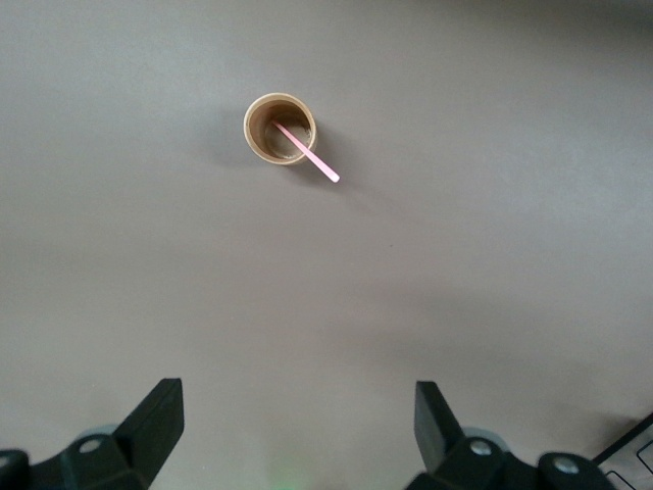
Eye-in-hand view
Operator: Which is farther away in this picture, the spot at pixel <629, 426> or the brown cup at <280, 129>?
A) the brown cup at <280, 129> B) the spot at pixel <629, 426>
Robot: B
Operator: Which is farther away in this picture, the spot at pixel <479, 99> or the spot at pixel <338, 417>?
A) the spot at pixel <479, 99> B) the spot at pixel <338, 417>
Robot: B
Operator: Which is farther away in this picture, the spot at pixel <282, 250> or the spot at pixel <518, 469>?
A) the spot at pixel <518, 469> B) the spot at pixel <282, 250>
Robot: B
